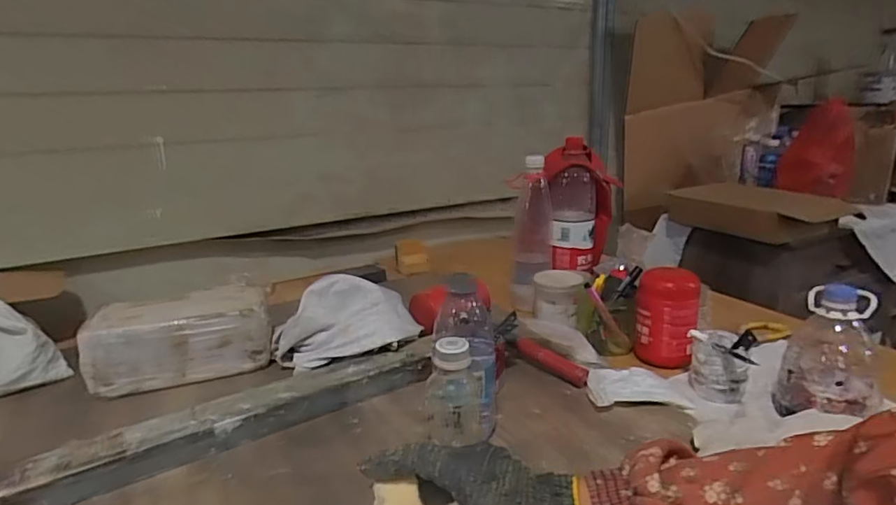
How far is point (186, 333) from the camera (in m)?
0.698
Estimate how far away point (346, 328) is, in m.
0.706
